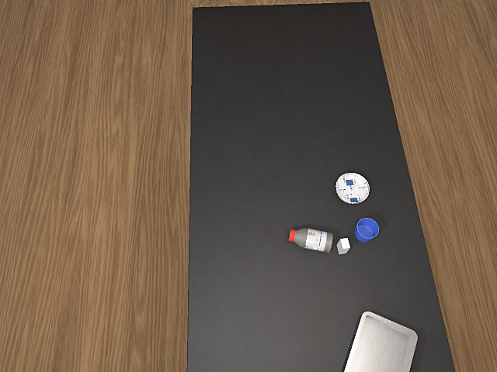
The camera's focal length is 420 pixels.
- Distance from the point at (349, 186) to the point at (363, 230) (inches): 5.1 in
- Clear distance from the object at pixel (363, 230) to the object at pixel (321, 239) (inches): 2.4 in
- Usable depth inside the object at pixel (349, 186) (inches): 0.8 in
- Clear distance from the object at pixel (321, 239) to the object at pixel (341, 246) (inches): 0.7 in
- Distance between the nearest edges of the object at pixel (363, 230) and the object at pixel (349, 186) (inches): 2.0 in
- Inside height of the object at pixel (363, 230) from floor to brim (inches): 1.5 in
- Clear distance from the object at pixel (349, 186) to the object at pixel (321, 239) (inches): 4.0 in
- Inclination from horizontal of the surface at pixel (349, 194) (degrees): 0°
